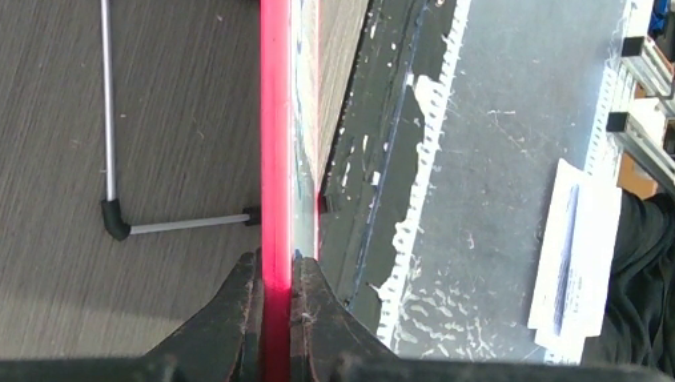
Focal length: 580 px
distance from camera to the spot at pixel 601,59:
81.7 cm.
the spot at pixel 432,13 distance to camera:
53.7 cm.
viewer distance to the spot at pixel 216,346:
8.4 cm.
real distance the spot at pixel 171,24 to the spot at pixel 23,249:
16.0 cm.
